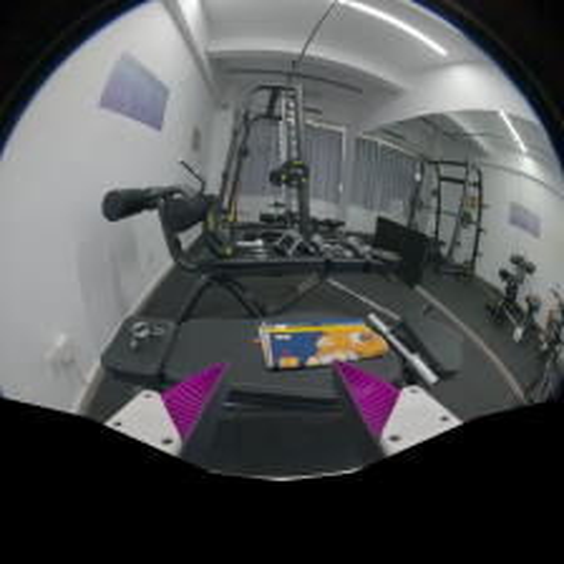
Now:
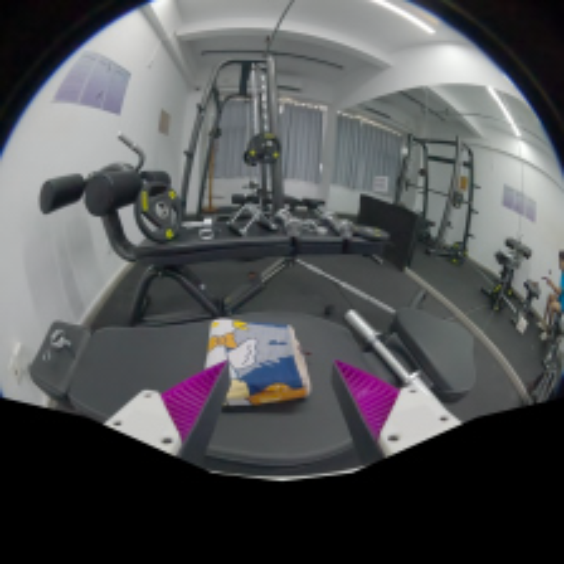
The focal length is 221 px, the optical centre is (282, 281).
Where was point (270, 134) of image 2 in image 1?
[299, 161]
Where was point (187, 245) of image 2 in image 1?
[243, 261]
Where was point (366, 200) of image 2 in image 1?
[383, 222]
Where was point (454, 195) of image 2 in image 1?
[464, 215]
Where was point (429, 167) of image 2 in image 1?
[441, 187]
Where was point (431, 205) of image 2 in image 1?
[442, 225]
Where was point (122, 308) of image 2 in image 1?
[164, 311]
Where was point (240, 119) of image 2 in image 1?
[265, 139]
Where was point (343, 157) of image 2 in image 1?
[361, 178]
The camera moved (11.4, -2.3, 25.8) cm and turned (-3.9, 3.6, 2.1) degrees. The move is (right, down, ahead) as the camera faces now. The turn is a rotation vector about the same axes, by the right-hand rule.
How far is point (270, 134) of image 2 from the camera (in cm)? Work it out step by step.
Same point in image 1: (299, 161)
Lens distortion: too large to triangulate
Estimated depth ≈ 175.9 cm
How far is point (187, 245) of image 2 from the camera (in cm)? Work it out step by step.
Same point in image 1: (243, 261)
Lens distortion: too large to triangulate
Estimated depth ≈ 75.7 cm
